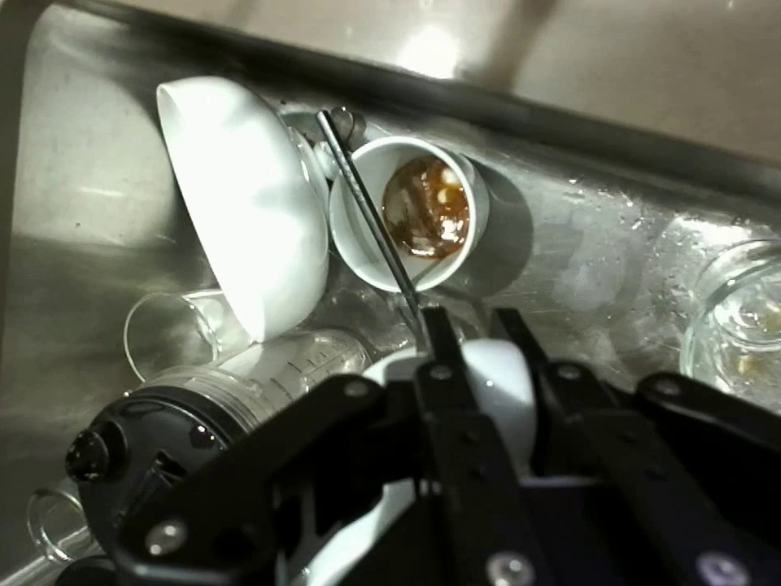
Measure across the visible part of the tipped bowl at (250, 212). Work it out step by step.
True size ≈ 14.2 cm
Edge pixels: (209, 76), (305, 318)
Size in pixels = sqrt((305 - 209)^2 + (318 - 76)^2) = 260 px
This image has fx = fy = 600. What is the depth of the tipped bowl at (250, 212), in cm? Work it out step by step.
Distance = focal length * true size / size in pixels = 600 * 14.2 / 260 = 32.8 cm
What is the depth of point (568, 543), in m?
0.08
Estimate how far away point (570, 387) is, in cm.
12.3
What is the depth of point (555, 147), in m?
0.37
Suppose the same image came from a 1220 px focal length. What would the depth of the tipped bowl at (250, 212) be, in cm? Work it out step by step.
Distance = focal length * true size / size in pixels = 1220 * 14.2 / 260 = 66.6 cm
